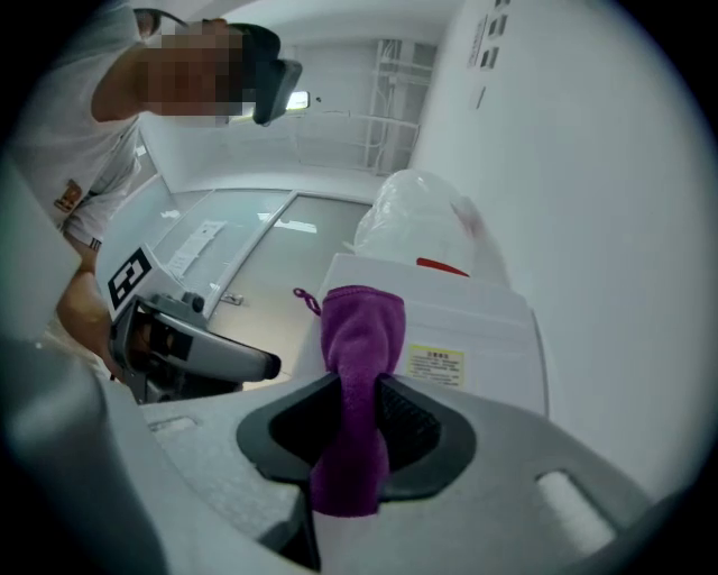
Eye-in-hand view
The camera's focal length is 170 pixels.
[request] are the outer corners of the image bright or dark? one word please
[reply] dark
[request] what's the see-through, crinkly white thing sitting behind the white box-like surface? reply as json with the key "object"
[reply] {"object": "plastic bag"}
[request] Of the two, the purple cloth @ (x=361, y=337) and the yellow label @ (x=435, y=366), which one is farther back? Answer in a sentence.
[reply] Of the purple cloth @ (x=361, y=337) and the yellow label @ (x=435, y=366), the more remote from the camera is the yellow label.
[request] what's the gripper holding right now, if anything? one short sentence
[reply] it's holding a purple cloth item between its black jaws.
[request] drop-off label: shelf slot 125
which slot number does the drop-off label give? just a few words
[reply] shelf slot 125
